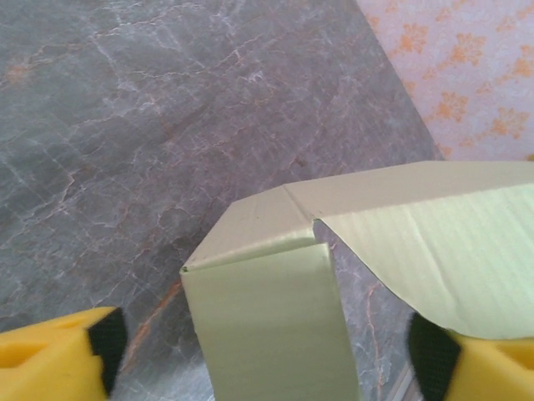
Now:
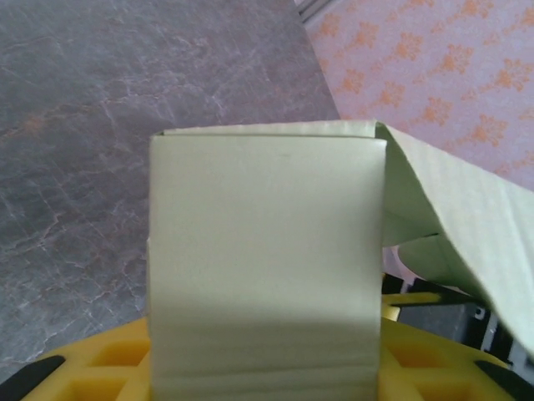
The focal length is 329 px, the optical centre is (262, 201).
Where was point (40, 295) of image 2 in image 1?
[74, 262]
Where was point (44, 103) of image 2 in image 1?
[24, 47]
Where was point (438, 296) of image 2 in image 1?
moved
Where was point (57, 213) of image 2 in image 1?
[70, 171]
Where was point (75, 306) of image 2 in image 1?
[115, 268]
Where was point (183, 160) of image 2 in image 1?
moved
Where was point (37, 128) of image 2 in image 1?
[23, 77]
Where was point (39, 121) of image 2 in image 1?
[24, 69]
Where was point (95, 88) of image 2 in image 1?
[79, 22]
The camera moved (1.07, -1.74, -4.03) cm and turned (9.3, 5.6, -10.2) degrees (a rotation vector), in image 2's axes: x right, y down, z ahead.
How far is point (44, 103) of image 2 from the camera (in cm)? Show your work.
Same point in image 1: (24, 47)
Lens distortion: small
With the camera's turn undone = (24, 47) rotated by (-9.3, -5.6, 10.2) degrees = (19, 58)
Parallax in y = 58 - 103 = -45 px
Pixels from centre = 58 - 201 = -143 px
Depth = (focal length × move down - pixels from centre × move ahead) / parallax = (329 × (-1.74) - (-143) × (-4.03)) / (-45) = (-572.46 - 576.29) / (-45) = -1148.75 / (-45) = 25.5 cm
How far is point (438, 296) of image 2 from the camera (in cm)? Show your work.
Same point in image 1: it moved, so can't triangulate
Estimated depth ≈ 17.3 cm
